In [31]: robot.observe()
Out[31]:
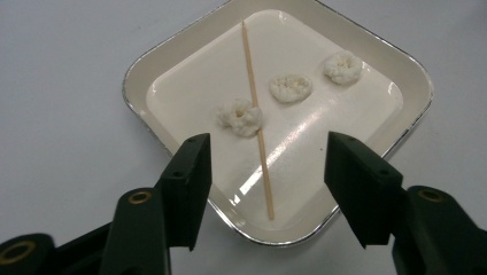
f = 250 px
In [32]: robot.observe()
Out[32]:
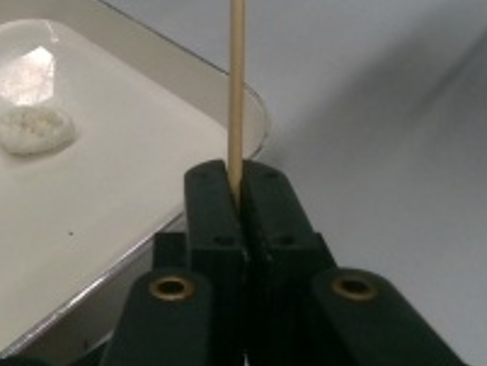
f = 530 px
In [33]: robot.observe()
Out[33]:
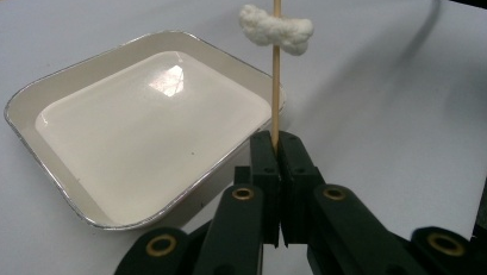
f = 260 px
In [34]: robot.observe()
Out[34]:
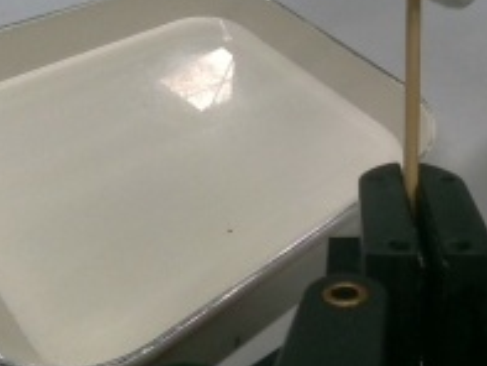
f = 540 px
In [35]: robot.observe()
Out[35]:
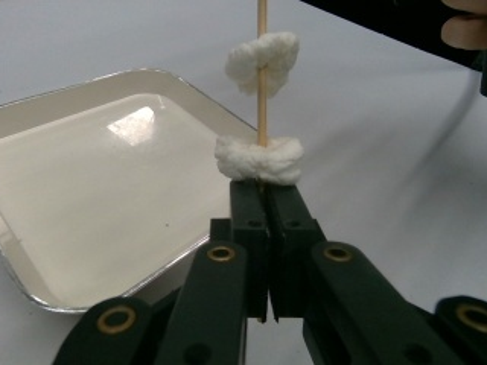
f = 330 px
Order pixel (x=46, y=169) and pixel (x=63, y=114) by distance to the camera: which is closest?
pixel (x=46, y=169)
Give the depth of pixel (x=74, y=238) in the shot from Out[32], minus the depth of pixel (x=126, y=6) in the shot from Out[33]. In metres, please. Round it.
-0.16 metres
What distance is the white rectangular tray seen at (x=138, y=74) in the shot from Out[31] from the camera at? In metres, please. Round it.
0.16 metres
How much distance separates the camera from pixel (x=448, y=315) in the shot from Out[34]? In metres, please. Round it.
0.07 metres
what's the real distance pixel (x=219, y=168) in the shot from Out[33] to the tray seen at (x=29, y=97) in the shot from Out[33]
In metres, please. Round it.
0.15 metres
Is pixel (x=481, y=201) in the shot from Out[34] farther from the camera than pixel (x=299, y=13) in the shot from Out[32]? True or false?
false
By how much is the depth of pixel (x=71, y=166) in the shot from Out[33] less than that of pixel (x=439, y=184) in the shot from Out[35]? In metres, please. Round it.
0.07 metres
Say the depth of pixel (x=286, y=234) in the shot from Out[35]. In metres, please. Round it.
0.08 metres
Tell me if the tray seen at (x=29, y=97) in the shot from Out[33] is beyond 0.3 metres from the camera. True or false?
false
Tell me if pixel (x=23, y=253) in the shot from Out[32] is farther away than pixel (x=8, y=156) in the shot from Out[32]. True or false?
false
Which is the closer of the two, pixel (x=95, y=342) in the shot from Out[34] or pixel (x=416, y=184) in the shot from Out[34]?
pixel (x=416, y=184) in the shot from Out[34]
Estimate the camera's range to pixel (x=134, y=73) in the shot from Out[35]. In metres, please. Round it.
0.24 metres
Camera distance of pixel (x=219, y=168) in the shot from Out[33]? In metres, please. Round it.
0.15 metres
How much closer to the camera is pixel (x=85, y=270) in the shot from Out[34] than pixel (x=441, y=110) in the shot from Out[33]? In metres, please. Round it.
0.04 metres
